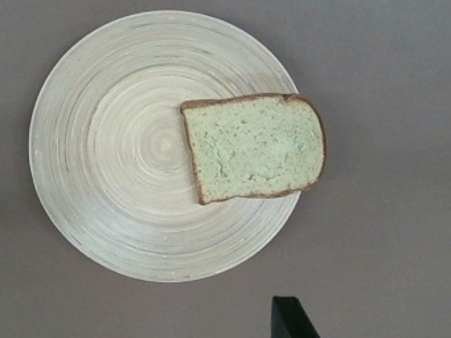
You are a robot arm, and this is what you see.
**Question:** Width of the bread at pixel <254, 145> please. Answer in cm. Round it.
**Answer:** 14

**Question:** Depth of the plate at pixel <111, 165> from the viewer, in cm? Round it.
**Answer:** 58

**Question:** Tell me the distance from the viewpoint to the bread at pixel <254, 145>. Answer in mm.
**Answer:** 540

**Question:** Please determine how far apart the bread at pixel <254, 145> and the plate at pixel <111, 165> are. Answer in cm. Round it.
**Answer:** 16

